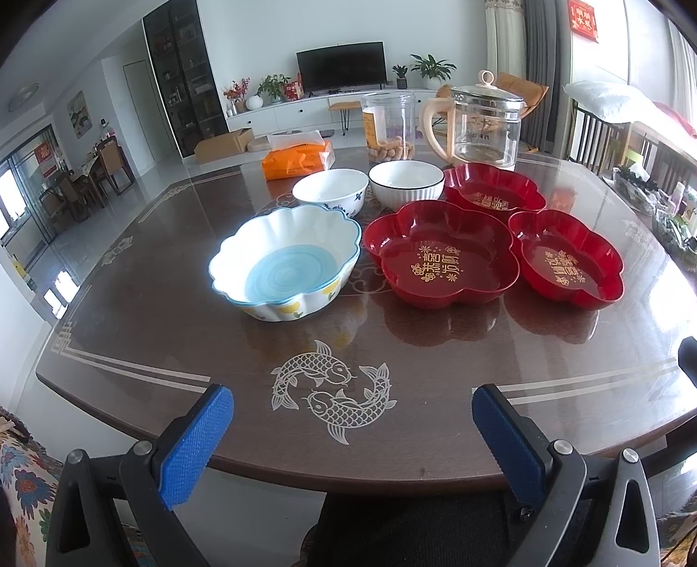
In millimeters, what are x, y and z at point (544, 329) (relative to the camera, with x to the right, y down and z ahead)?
(206, 45, 245)

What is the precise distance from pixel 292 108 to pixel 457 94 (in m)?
2.643

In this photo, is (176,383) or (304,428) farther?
(176,383)

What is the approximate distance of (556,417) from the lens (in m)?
0.180

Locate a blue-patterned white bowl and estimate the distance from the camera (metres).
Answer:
(331, 190), 0.435 metres

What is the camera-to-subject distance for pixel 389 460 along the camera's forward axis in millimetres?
186

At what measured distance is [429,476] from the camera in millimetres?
171

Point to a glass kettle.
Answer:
(483, 121)

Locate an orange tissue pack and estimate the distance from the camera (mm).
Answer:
(297,160), 552 mm

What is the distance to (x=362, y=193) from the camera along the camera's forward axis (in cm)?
37.9

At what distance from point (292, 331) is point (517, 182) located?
1.465 ft

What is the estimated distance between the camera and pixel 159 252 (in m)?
0.457

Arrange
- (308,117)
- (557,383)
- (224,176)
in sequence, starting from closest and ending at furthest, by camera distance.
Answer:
(557,383), (224,176), (308,117)

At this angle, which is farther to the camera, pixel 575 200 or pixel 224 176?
pixel 224 176

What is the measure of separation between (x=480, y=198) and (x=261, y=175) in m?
0.484

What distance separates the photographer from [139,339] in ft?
1.005

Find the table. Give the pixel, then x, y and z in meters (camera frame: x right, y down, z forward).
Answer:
(163, 319), at (-0.254, 0.045, 0.327)

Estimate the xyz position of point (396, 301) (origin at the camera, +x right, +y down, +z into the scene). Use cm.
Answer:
(5.1, 1.8, 30.0)

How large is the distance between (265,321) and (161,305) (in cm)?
18.9

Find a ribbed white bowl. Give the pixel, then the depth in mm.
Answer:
(406,181), 429 mm

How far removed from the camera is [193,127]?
265.5 cm

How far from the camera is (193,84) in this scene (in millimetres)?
2276
